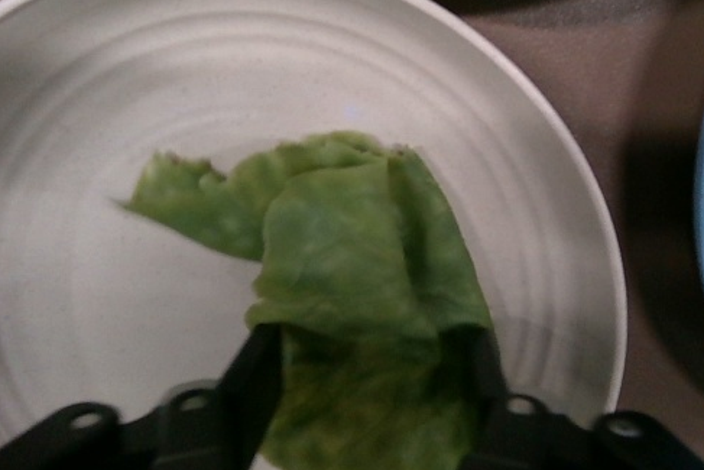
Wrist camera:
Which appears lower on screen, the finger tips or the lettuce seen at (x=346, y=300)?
The finger tips are lower in the image.
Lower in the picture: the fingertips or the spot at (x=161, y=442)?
In the picture, the spot at (x=161, y=442) appears lower than the fingertips.
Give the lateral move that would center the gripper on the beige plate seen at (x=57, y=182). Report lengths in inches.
Estimate: 3.4 in to the left.
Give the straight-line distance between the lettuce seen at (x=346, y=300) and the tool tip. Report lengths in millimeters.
42 mm away.
